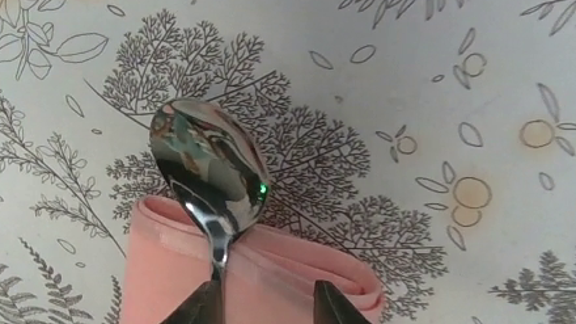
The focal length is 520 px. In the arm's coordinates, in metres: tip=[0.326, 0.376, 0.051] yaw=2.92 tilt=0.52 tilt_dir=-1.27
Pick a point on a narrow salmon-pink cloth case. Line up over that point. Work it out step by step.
Narrow salmon-pink cloth case: pixel (275, 268)
Going straight down, the gripper lands at: (283, 264)
Offset right in the picture ≈ -0.003 m
Offset up in the picture ≈ -0.002 m
Picture right, in the arm's axes = (cos(yaw), sin(yaw)) = (cos(2.92), sin(2.92)) = (-0.976, 0.220)
Picture up, in the arm's axes = (-sin(yaw), cos(yaw)) = (-0.220, -0.976)
Move = offset right * picture right + offset up * picture up = -0.003 * (-0.976, 0.220) + (-0.002) * (-0.220, -0.976) = (0.003, 0.001) m
Goal = tip + move = (0.326, 0.376) + (0.003, 0.001) = (0.329, 0.377) m
Distance to move = sqrt(0.003^2 + 0.001^2) = 0.003 m
Lined up to begin with (within 0.02 m)? 0.003 < 0.02, so yes
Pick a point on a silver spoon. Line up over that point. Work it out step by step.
Silver spoon: pixel (208, 159)
Going straight down, the gripper lands at: (283, 264)
Offset right in the picture ≈ -0.018 m
Offset up in the picture ≈ 0.038 m
Picture right, in the arm's axes = (cos(yaw), sin(yaw)) = (cos(2.92), sin(2.92)) = (-0.976, 0.220)
Picture up, in the arm's axes = (-sin(yaw), cos(yaw)) = (-0.220, -0.976)
Move = offset right * picture right + offset up * picture up = -0.018 * (-0.976, 0.220) + 0.038 * (-0.220, -0.976) = (0.009, -0.041) m
Goal = tip + move = (0.326, 0.376) + (0.009, -0.041) = (0.335, 0.335) m
Distance to move = sqrt(0.009^2 + (-0.041)^2) = 0.042 m
Lined up to begin with (within 0.02 m)? 0.042 >= 0.02, so no
